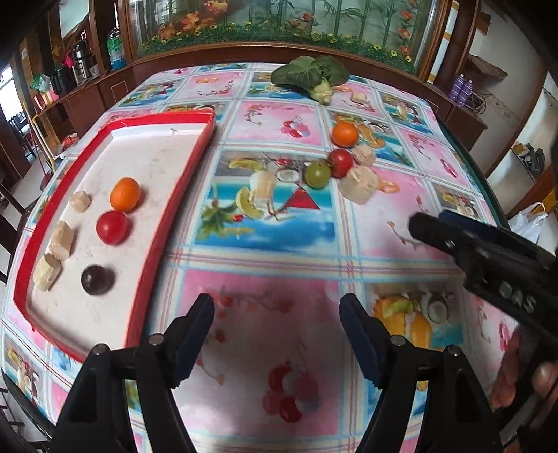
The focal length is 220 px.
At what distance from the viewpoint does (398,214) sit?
0.20 m

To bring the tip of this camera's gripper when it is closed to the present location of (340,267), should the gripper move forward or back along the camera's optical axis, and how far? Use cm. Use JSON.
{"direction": "forward", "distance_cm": 3.9}

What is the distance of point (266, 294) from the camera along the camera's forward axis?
155mm

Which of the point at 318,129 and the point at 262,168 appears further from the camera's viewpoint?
the point at 318,129

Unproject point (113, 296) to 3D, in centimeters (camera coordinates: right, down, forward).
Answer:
(-13.5, 4.7, 13.7)

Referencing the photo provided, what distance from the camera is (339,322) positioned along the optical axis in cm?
14.7

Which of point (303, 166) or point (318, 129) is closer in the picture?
point (303, 166)

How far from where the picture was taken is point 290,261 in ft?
0.56

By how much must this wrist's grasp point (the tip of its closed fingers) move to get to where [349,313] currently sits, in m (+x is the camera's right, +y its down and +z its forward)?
(0.036, 0.000, -0.036)

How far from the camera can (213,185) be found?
203 mm

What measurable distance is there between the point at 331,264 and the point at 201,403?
0.483 feet

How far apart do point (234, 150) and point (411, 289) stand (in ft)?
0.78

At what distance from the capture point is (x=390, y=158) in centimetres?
25.4

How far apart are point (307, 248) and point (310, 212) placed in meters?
0.04

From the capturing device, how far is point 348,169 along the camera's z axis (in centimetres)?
20.0

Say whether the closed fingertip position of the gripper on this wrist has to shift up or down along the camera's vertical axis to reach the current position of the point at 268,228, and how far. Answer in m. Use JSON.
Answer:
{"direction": "up", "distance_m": 0.044}

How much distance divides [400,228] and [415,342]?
115mm

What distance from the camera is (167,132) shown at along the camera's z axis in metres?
0.25

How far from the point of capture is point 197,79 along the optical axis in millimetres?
352

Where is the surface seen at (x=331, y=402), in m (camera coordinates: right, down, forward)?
(0.039, 0.114, 0.116)

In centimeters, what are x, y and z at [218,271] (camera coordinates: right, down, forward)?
(-4.5, 2.5, 16.0)

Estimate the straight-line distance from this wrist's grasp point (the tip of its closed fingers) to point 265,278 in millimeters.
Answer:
32

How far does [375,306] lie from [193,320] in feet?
0.45

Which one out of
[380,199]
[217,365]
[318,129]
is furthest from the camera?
[318,129]

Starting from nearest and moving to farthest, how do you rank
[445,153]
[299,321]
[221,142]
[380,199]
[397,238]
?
[299,321] < [397,238] < [380,199] < [221,142] < [445,153]

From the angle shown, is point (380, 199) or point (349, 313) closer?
point (349, 313)
